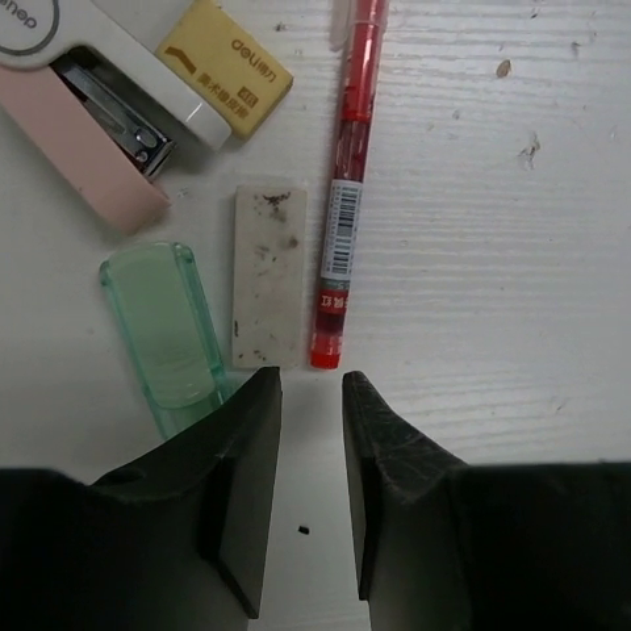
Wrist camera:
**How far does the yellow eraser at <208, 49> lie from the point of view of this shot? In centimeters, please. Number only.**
13.8

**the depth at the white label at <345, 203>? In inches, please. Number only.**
6.0

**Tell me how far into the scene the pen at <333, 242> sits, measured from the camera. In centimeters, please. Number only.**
15.5

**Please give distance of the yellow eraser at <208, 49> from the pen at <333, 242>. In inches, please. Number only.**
2.5

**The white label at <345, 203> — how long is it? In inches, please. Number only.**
1.2

